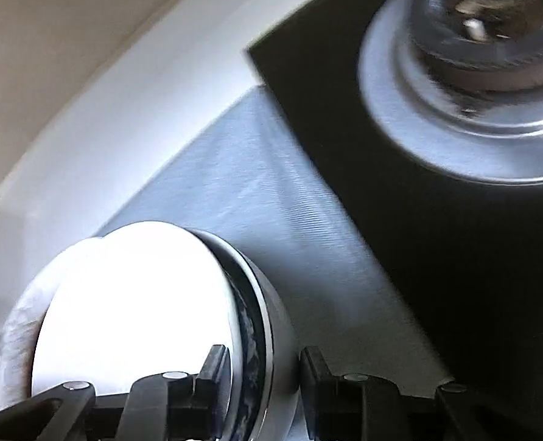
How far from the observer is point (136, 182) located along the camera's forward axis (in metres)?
0.395

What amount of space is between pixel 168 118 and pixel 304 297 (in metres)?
0.249

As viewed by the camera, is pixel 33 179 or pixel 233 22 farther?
pixel 33 179

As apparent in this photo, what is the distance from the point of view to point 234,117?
34.2 centimetres

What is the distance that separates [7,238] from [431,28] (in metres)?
0.509

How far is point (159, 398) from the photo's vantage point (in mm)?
82

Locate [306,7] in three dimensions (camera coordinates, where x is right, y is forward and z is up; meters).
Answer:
(0.029, 0.353, 0.181)

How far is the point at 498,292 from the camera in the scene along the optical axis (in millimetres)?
176

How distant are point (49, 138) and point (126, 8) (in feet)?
0.583

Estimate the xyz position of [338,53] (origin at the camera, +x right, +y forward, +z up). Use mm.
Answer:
(47, 304, 119)

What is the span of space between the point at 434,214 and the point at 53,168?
17.38 inches

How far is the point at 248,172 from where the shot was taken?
0.986ft

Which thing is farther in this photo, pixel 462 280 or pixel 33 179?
pixel 33 179

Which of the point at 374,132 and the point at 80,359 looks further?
the point at 374,132

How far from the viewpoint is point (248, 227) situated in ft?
0.916

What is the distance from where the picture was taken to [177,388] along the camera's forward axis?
0.092 metres

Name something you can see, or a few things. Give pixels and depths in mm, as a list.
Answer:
- bowls (134, 321): 165 mm

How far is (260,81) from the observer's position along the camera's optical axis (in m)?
0.345
